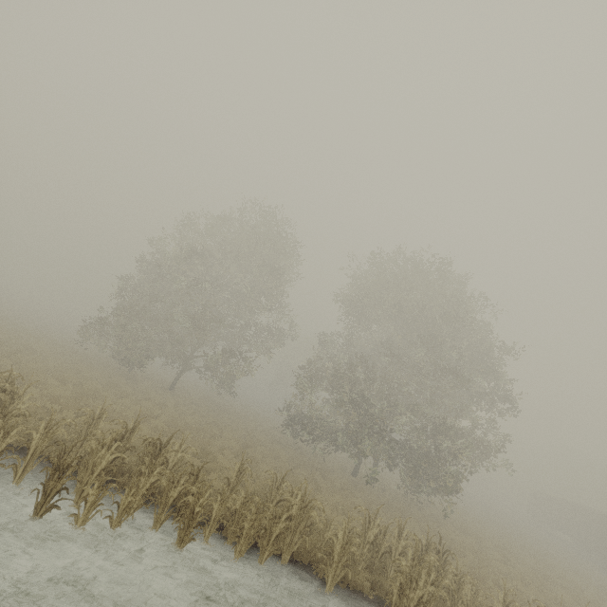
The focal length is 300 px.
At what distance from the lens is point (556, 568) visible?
20.4 metres

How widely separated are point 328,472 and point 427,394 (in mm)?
8620

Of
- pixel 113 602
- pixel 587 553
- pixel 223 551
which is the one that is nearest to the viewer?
pixel 113 602

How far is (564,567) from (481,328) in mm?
18999

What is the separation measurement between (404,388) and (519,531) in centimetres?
2835

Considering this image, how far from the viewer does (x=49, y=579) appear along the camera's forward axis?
5.20 meters

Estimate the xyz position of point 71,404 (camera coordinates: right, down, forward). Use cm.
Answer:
(-906, 395, 1186)

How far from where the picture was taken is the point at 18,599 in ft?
15.4

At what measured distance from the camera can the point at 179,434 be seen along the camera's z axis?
14.0m

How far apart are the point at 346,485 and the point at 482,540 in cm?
972

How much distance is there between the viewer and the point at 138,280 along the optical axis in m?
27.3

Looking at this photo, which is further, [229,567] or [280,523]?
[280,523]

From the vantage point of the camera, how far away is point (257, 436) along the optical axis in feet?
74.3

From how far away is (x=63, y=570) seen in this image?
17.9ft

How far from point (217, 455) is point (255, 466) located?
220 cm

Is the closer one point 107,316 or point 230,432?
point 230,432

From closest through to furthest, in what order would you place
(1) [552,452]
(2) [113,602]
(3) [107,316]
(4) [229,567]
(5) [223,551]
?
(2) [113,602]
(4) [229,567]
(5) [223,551]
(3) [107,316]
(1) [552,452]

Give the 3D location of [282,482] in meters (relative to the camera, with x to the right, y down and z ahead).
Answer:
(-0.68, 5.72, 9.71)

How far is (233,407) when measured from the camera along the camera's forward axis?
105 feet

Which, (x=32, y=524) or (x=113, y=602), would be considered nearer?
(x=113, y=602)

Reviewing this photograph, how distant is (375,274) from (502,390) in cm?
1172
